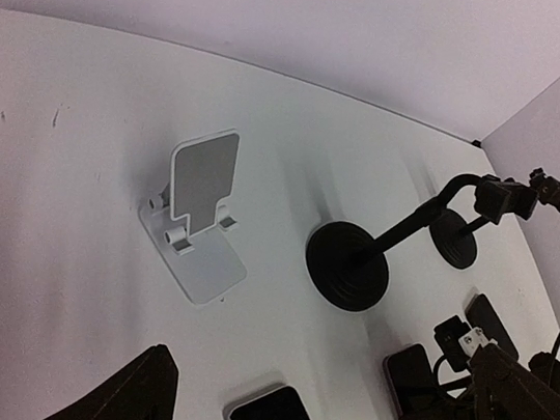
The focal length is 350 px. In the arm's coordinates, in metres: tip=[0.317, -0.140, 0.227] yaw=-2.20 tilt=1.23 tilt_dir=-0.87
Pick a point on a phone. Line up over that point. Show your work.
Phone: pixel (273, 418)
Spot straight below the gripper: (171, 405)
Error right in the picture ~ 0.088 m
Error up in the picture ~ 0.003 m
Picture right, in the arm's axes = (cos(yaw), sin(yaw)) = (cos(-2.20), sin(-2.20)) = (-0.589, -0.808)
Picture up, in the arm's axes = (-sin(yaw), cos(yaw)) = (0.808, -0.589)
Move = error right * picture right + error up * picture up = 0.088 * (-0.589, -0.808) + 0.003 * (0.808, -0.589) = (-0.049, -0.073) m
Goal = tip + move = (0.317, -0.140) + (-0.049, -0.073) = (0.268, -0.213) m
Length of the move = sqrt((-0.049)**2 + (-0.073)**2) = 0.088 m
Lined up before moving (within 0.02 m)? 0.088 >= 0.02, so no
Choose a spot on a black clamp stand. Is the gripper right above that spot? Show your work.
Black clamp stand: pixel (346, 262)
Spot straight below the gripper: (171, 405)
Error right in the picture ~ 0.166 m
Error up in the picture ~ 0.184 m
Picture right, in the arm's axes = (cos(yaw), sin(yaw)) = (cos(-2.20), sin(-2.20)) = (-0.589, -0.808)
Picture up, in the arm's axes = (-sin(yaw), cos(yaw)) = (0.808, -0.589)
Move = error right * picture right + error up * picture up = 0.166 * (-0.589, -0.808) + 0.184 * (0.808, -0.589) = (0.051, -0.243) m
Goal = tip + move = (0.317, -0.140) + (0.051, -0.243) = (0.368, -0.383) m
Length of the move = sqrt(0.051**2 + (-0.243)**2) = 0.248 m
Lined up (within 0.02 m)? 0.248 >= 0.02, so no
